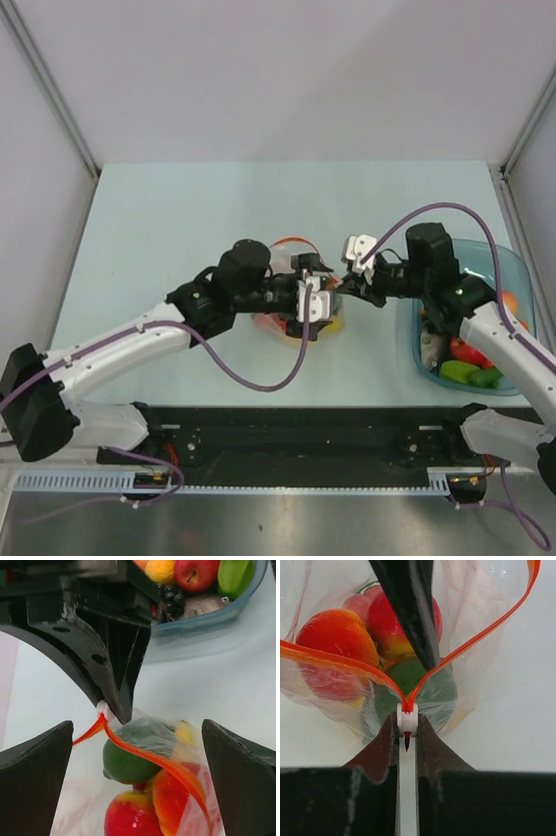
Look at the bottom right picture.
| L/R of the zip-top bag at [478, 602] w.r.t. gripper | right |
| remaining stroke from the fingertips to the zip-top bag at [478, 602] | 29.4 cm |
